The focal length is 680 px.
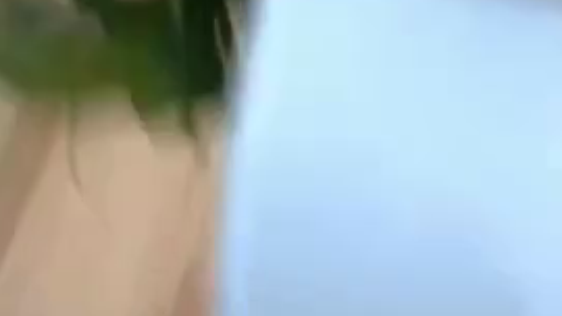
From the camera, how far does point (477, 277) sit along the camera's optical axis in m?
0.08

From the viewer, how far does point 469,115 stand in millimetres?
85

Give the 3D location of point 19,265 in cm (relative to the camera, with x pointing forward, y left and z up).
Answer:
(45.4, 16.4, -7.0)

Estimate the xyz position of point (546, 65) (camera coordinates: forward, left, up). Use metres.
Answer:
(0.086, -0.035, 0.012)

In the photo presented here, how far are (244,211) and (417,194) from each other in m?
0.02

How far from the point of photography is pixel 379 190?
0.09 metres

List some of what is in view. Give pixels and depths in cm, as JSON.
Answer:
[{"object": "pot", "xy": [498, 225], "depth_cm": 8.3}]

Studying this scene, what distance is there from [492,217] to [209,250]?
1.385 feet

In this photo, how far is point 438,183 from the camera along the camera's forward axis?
84 mm

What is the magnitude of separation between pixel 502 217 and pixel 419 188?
0.01 m

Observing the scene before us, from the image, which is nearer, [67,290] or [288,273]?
[288,273]

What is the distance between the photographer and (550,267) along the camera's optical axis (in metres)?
0.08

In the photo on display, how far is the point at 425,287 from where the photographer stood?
0.273 ft

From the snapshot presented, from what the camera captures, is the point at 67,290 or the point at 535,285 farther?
the point at 67,290

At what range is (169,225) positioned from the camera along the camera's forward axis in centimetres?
49.8

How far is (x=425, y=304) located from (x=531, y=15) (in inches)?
1.60

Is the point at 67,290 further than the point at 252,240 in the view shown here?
Yes

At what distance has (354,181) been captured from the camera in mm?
85
